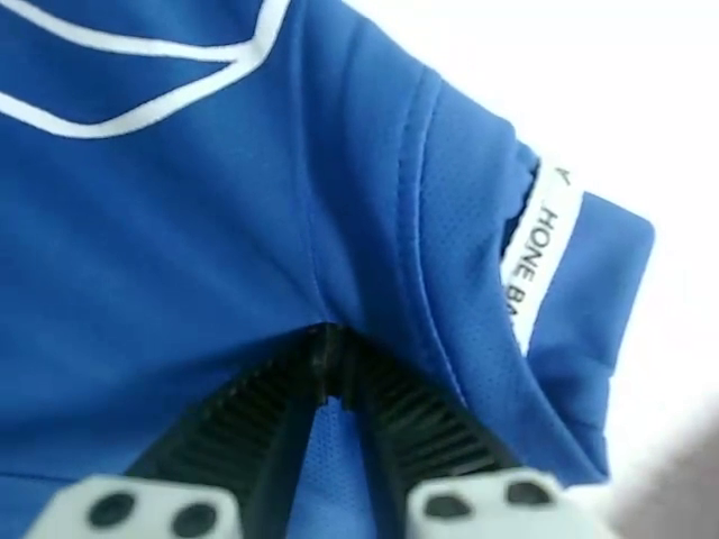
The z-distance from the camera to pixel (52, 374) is 12 centimeters.
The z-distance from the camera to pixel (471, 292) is 11 centimeters.
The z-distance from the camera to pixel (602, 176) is 12 centimeters.
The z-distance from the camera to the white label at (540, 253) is 11 centimeters.
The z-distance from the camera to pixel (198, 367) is 12 centimeters.
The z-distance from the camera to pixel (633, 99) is 12 centimeters.
